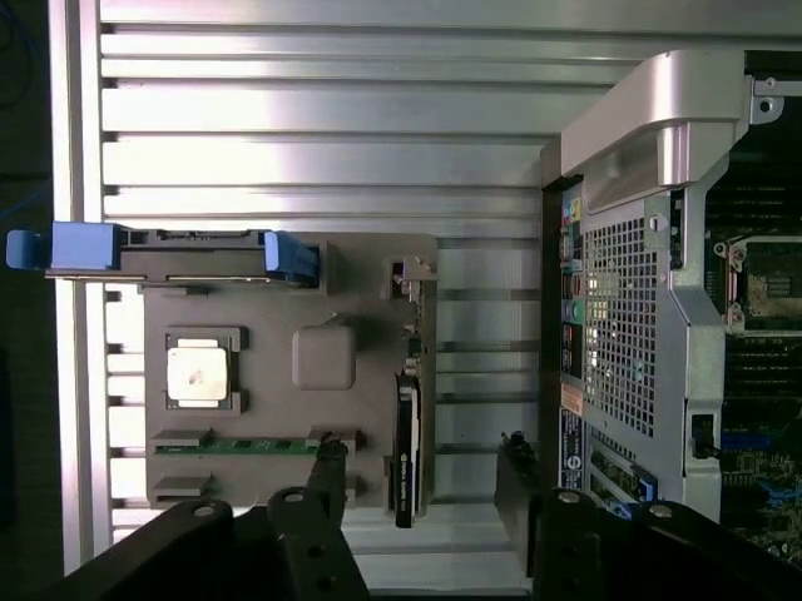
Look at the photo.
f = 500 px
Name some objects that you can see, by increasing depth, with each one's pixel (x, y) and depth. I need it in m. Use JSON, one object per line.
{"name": "silver computer case", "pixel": [647, 157], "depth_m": 0.239}
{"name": "green RAM stick", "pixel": [212, 446], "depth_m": 0.352}
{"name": "CPU processor", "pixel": [202, 364], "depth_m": 0.353}

